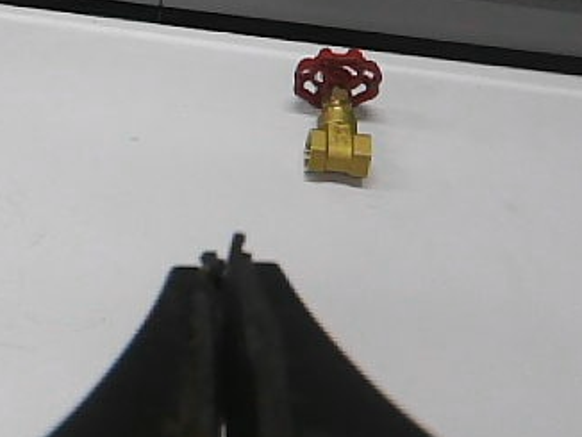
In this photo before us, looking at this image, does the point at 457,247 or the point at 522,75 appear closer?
the point at 457,247

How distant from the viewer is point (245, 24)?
1.911ft

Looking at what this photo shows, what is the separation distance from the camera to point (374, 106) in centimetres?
54.9

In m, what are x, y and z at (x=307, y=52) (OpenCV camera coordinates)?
(0.012, -0.110, 0.576)

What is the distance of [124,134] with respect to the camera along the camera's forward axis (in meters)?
0.494

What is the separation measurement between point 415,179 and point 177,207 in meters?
0.139

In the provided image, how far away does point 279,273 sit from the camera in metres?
0.120

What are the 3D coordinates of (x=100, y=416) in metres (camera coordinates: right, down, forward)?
(-0.017, 0.018, 0.081)

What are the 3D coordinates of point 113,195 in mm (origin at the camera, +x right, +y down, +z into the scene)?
(-94, -12, 460)

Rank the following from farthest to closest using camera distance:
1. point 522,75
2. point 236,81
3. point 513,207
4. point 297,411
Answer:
1. point 522,75
2. point 236,81
3. point 513,207
4. point 297,411

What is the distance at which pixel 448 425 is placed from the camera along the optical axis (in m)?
0.399

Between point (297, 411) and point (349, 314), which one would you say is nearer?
point (297, 411)

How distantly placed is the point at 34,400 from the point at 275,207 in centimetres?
16.4

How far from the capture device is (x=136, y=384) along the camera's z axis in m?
0.089

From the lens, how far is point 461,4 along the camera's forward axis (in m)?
0.566

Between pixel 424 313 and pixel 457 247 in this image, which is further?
pixel 457 247

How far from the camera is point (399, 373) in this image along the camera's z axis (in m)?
0.413

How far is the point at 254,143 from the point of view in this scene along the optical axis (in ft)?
1.659

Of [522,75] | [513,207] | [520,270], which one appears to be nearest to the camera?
[520,270]

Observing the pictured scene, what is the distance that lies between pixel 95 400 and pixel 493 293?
0.391 meters

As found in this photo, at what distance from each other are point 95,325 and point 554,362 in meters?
0.214

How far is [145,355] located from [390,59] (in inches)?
20.17

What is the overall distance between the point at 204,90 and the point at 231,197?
9.3cm
